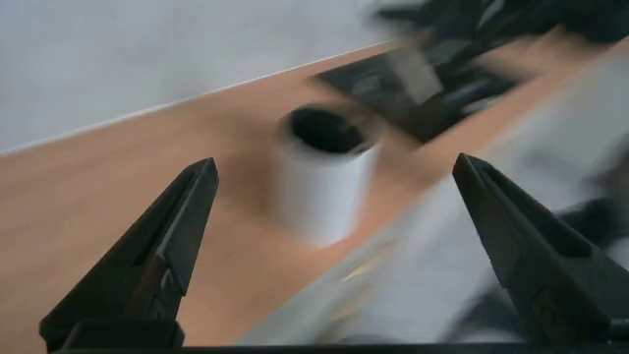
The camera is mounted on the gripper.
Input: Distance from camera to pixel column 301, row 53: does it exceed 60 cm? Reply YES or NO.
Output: YES.
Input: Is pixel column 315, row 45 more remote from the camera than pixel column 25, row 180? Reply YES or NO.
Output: YES.
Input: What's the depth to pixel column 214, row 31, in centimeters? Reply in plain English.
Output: 80.3 cm.
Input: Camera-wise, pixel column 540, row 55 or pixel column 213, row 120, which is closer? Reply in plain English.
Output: Pixel column 213, row 120 sits closer.
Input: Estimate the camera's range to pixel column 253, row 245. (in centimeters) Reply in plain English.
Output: Depth: 56.1 cm.
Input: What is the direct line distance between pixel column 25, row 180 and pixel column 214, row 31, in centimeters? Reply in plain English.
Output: Around 52.1 cm, point to point.
